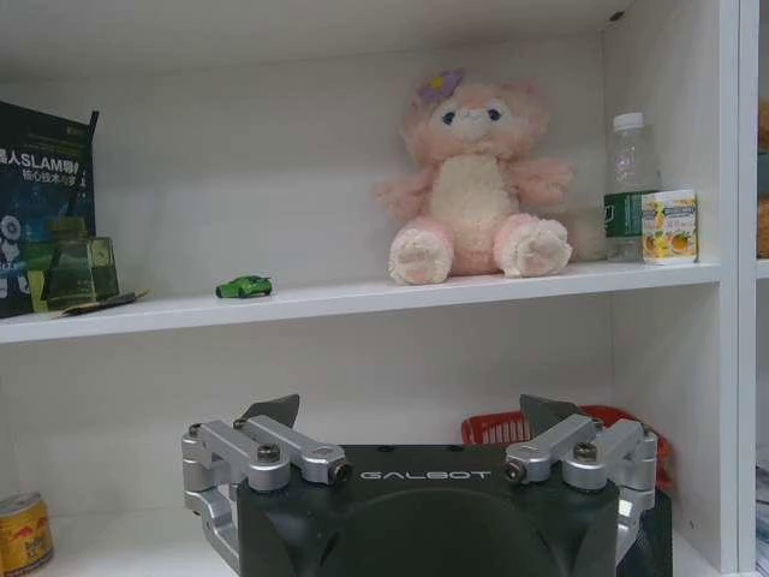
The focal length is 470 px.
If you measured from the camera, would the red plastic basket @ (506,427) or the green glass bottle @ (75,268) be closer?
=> the green glass bottle
